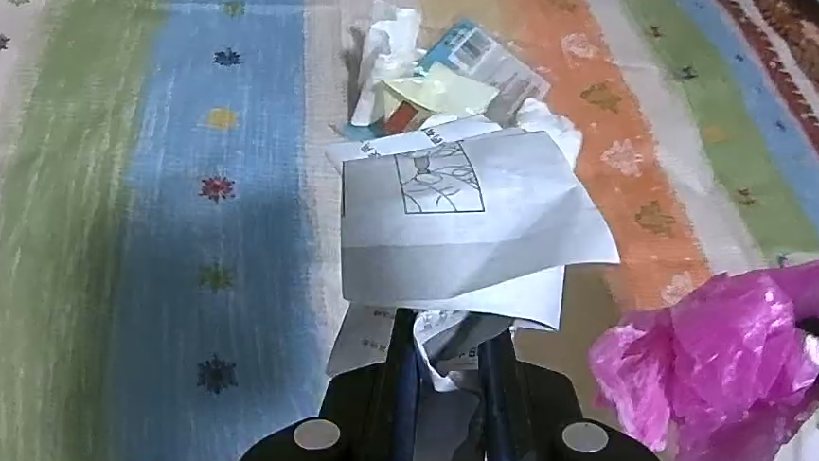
> Which way should the magenta plastic bag @ (x=721, y=365) slide to reach the farther side edge of the photo, right or left?
A: left
B: right
A
> Would the magenta plastic bag @ (x=721, y=365) be left of centre in a horizontally flipped copy of this image?
A: no
B: yes
B
